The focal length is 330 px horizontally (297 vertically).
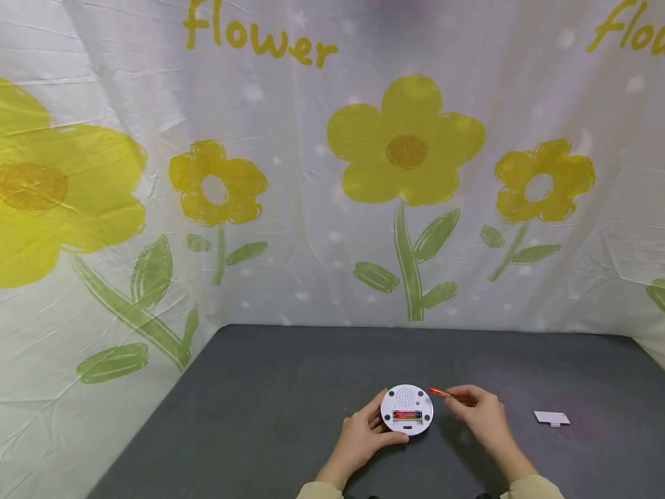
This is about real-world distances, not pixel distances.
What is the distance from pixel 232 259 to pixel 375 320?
36.8cm

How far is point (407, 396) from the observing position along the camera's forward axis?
0.571m

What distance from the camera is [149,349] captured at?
2.093 ft

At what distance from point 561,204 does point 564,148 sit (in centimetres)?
11.8

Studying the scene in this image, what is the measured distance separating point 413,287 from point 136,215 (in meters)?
0.544

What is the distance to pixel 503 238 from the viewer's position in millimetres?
654

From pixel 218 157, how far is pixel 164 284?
265mm

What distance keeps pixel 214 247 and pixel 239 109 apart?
31.0 centimetres

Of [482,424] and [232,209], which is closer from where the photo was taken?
[482,424]

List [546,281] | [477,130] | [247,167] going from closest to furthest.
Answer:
[477,130] < [247,167] < [546,281]

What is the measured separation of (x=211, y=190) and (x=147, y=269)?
185 millimetres

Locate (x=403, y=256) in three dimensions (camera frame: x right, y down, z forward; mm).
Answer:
(155, 16, 714)

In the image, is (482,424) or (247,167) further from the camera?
(247,167)

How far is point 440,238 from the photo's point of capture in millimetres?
682

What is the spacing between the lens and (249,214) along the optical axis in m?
0.680

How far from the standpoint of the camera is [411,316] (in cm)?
80.2

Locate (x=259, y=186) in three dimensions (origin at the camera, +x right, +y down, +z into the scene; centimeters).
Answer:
(-13.4, -13.1, 64.9)

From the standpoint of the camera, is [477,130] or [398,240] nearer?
[477,130]

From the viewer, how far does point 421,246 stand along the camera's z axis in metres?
0.698

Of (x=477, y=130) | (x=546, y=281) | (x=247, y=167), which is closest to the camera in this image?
(x=477, y=130)

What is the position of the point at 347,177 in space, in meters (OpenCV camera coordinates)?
(0.029, -0.145, 0.614)

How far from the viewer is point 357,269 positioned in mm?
734

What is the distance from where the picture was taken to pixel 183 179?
2.084 ft
